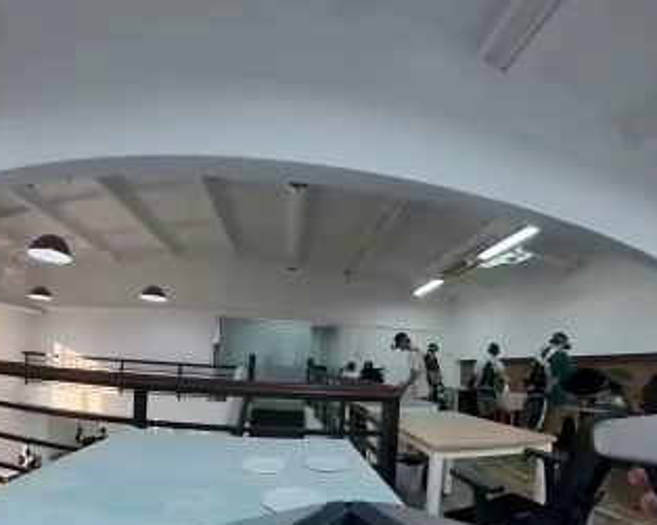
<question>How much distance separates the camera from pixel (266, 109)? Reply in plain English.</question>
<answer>Pixel (266, 109) sits about 1.84 m away.</answer>
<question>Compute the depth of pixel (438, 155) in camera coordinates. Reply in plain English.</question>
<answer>Approximately 1.90 m.</answer>
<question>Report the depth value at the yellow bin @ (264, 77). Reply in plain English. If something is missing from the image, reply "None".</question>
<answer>None</answer>
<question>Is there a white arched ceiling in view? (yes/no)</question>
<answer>Yes</answer>
